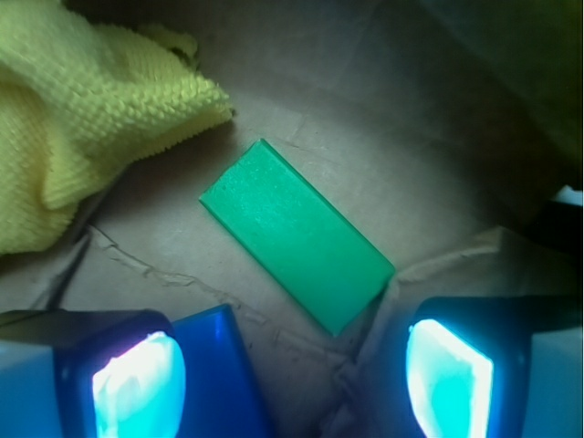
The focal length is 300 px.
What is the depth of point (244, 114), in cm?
11.0
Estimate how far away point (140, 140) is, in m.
0.07
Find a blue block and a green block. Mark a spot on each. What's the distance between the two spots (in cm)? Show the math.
Blue block: pixel (224, 401), depth ≈ 8.9 cm
Green block: pixel (295, 233), depth ≈ 9.2 cm
Gap across the image ≈ 5.6 cm
Depth gap = 9.2 - 8.9 = 0.3 cm
Total distance = sqrt(gap across the image^2 + depth gap^2) = sqrt(5.6^2 + 0.3^2) = 5.6 cm
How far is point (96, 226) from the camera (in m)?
0.11
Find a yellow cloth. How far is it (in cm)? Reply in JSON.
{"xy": [98, 98], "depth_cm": 5.7}
